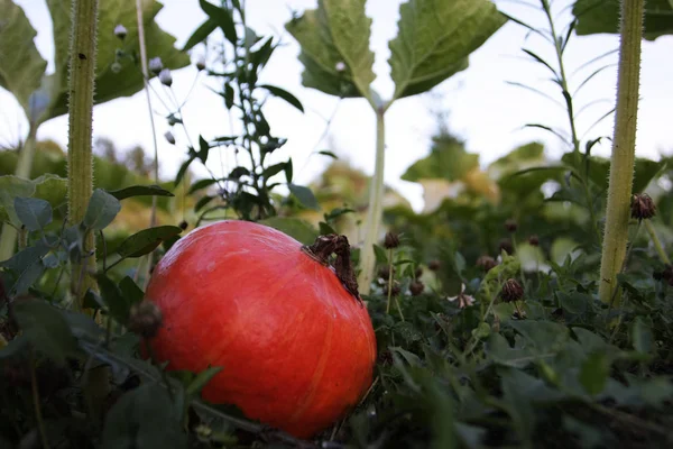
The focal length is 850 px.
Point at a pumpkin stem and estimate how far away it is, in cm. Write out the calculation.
Location: (337, 264)
Endpoints: (317, 237), (361, 301)
Span in pixels = √((361 - 317)² + (301 - 237)²) = 78 px
Actual span ≈ 6.5 cm
Depth = focal length · actual span / span in pixels = 850 · 6.5 / 78 = 70.8 cm
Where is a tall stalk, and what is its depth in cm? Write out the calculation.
Location: (374, 203)
Endpoints: (365, 293), (383, 107)
Span in pixels = √((383 - 365)² + (293 - 107)²) = 187 px
Actual span ≈ 21.8 cm
Depth = focal length · actual span / span in pixels = 850 · 21.8 / 187 = 99.1 cm
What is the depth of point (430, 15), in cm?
97.3
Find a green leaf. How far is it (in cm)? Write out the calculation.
Location: (146, 240)
Endpoints: (117, 253), (180, 228)
Span in pixels = √((180 - 117)² + (253 - 228)²) = 68 px
Actual span ≈ 5.3 cm
Depth = focal length · actual span / span in pixels = 850 · 5.3 / 68 = 66.2 cm
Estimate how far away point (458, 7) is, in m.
0.958
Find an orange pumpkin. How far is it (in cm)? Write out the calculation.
Location: (263, 326)
Endpoints: (168, 252), (359, 400)
Span in pixels = √((359 - 168)² + (400 - 252)²) = 242 px
Actual span ≈ 18.1 cm
Depth = focal length · actual span / span in pixels = 850 · 18.1 / 242 = 63.6 cm
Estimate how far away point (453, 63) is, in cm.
100.7
